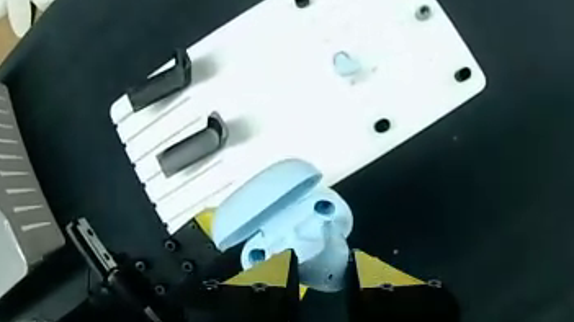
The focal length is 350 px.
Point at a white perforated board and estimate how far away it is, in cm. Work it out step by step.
Location: (287, 56)
Edge pixels: (241, 15), (341, 176)
Apparent size = sqrt((341 - 241)^2 + (176 - 15)^2) = 190 px
Actual size: about 15.6 cm
Depth = focal length * actual size / apparent size = 350 * 15.6 / 190 = 28.7 cm
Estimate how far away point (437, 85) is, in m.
0.27
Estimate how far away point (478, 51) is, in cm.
27.6
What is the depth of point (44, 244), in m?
0.24
